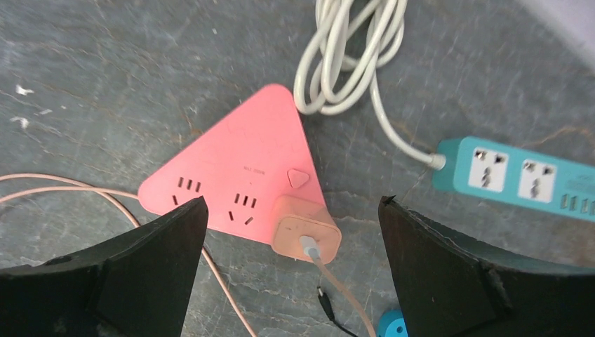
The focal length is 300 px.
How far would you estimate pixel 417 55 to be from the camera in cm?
28.2

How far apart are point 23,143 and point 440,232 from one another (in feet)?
0.965

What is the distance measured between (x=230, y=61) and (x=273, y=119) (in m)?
0.080

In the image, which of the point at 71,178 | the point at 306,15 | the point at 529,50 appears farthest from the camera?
the point at 529,50

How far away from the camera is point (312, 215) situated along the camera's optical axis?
193mm

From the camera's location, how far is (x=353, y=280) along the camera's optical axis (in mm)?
270

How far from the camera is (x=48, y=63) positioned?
0.236 m

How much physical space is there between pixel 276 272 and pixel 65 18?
0.875 ft

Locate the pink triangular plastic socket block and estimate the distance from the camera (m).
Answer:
(238, 158), 0.218 m

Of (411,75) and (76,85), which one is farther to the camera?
(411,75)

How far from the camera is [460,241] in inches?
3.58

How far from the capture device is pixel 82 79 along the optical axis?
240 mm

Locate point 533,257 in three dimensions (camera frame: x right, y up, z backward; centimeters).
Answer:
(23.5, -8.7, -29.8)

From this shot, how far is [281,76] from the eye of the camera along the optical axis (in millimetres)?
263

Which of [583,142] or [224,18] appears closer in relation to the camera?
[224,18]

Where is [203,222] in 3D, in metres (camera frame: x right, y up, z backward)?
(-0.044, -0.025, -0.143)

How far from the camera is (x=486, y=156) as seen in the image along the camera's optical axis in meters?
0.257

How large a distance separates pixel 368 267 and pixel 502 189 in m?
0.133
